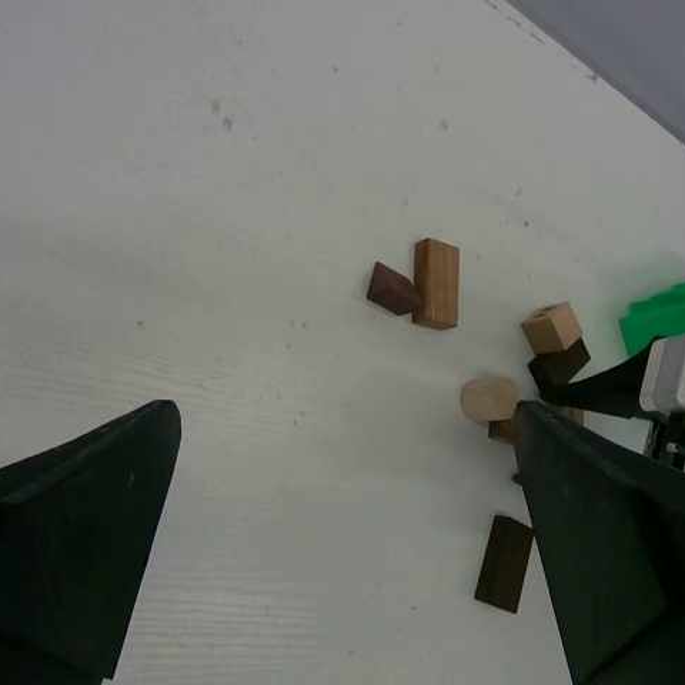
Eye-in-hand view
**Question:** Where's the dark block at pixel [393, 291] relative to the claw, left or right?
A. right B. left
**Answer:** A.

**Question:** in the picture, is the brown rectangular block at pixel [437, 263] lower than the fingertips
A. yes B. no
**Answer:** B.

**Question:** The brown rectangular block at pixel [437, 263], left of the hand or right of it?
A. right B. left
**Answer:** A.

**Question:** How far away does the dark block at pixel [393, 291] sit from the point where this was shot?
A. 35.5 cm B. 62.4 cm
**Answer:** A.

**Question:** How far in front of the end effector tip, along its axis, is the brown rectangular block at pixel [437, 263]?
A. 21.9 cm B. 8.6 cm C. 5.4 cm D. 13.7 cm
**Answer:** A.

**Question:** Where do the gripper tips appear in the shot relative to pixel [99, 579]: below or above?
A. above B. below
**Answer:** A.

